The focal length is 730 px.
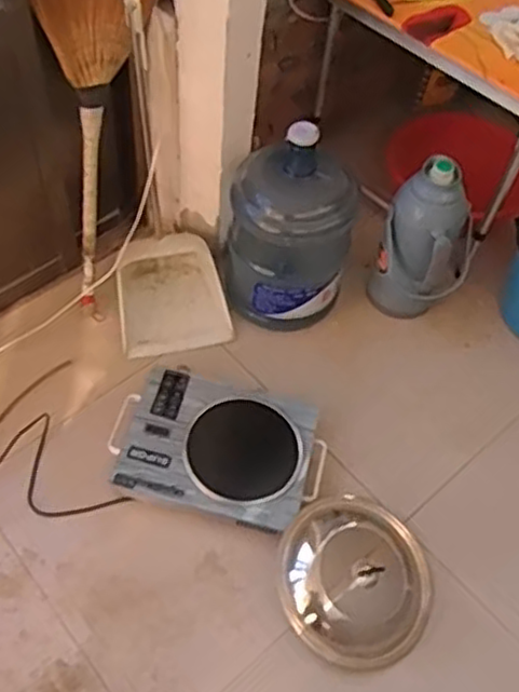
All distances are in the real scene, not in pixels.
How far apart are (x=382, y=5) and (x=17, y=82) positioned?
0.710 m

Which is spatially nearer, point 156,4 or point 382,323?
point 156,4

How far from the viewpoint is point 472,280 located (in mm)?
1675

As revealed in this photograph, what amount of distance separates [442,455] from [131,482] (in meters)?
0.644

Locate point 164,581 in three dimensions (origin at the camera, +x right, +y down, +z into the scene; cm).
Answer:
(-16.9, 41.3, 131.0)

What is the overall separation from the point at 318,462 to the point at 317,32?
91.1cm

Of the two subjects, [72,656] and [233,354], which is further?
[233,354]

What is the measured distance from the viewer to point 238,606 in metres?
1.293

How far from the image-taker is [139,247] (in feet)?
5.291

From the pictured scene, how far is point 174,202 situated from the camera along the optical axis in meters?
1.571

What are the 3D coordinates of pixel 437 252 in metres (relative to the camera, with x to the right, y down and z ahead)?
(0.349, -0.186, 1.459)

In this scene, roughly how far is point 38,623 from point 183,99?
98.0cm

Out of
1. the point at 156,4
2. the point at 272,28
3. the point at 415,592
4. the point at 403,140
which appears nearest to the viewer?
the point at 156,4

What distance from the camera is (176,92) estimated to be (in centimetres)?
135.1

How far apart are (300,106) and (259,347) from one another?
589 millimetres

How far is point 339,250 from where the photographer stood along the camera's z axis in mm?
1439

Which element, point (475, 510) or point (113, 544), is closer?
point (113, 544)

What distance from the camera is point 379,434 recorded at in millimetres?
1571

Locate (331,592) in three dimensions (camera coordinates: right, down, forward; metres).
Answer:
(0.129, 0.445, 1.367)

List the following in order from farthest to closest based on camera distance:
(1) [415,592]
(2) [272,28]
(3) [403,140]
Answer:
(3) [403,140]
(2) [272,28]
(1) [415,592]

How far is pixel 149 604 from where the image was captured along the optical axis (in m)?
1.292

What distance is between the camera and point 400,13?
54.19 inches

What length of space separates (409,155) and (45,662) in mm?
1310
